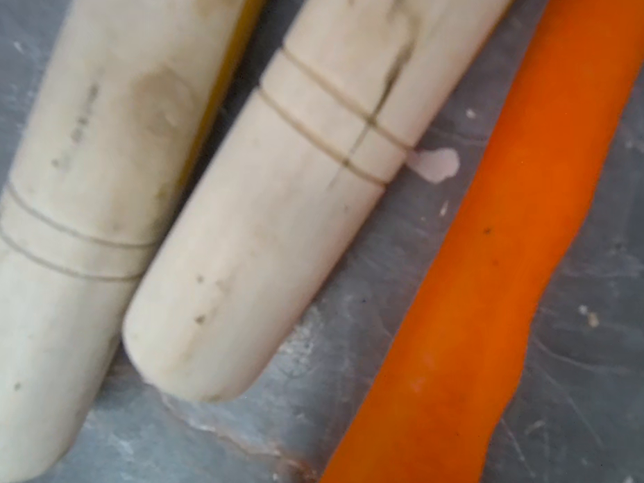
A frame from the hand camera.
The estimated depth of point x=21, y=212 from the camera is 7.6 centimeters.
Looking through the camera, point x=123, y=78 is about 6.9 centimeters away.
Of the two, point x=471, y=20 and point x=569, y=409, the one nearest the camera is point x=471, y=20.
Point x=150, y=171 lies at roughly 7.4 centimeters from the camera.
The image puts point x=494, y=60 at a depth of 7.6 centimeters.
